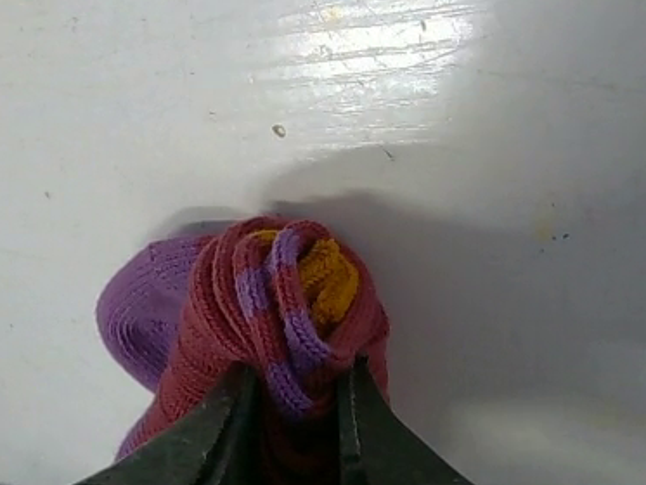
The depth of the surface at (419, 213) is 5.6 inches.
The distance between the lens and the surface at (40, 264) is 8.8 inches.
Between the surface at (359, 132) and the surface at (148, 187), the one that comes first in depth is the surface at (359, 132).
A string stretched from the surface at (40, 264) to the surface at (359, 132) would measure 5.4 inches.
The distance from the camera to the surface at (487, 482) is 7.3 inches.
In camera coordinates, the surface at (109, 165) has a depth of 7.0 inches.
